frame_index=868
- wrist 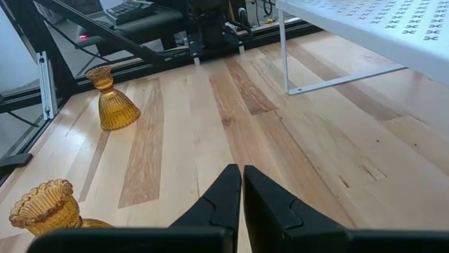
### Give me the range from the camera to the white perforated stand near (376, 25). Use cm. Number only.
17.6

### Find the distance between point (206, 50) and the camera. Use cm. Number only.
60.2

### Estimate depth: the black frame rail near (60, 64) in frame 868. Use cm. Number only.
56.5

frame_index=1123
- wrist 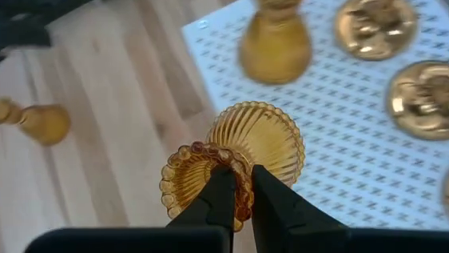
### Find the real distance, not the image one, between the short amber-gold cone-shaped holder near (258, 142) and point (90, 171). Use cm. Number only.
36.1

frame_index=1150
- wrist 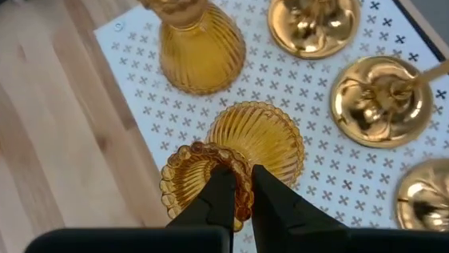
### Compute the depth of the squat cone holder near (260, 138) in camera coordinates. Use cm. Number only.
12.2

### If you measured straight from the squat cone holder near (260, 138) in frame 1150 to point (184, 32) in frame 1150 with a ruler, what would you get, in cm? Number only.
8.2

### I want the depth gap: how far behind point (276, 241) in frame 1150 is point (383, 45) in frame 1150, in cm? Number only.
12.9

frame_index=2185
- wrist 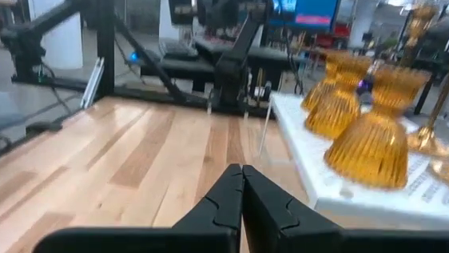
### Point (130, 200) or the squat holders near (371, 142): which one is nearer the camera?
squat holders near (371, 142)

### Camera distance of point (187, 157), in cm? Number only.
49.1

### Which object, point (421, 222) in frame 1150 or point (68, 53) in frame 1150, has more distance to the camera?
point (68, 53) in frame 1150

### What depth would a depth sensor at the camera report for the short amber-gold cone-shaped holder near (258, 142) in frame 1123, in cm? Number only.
12.2

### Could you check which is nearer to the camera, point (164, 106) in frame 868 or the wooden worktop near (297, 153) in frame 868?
wooden worktop near (297, 153) in frame 868

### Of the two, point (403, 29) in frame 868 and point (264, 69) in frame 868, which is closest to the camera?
point (403, 29) in frame 868

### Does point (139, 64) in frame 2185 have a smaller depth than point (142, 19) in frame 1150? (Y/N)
N.

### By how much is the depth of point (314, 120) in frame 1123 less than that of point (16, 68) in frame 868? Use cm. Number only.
286.7

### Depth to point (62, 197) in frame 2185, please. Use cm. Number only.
33.6

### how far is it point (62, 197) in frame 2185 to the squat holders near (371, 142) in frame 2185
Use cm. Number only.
36.8

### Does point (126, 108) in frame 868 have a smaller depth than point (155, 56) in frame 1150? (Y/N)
N.

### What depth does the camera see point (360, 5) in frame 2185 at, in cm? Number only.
369.4

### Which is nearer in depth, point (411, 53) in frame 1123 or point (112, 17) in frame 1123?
point (411, 53) in frame 1123

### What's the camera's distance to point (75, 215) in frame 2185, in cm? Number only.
31.2

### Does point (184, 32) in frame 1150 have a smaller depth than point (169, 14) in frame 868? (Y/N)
Y.

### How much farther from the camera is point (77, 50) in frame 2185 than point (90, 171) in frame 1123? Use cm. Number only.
305.4

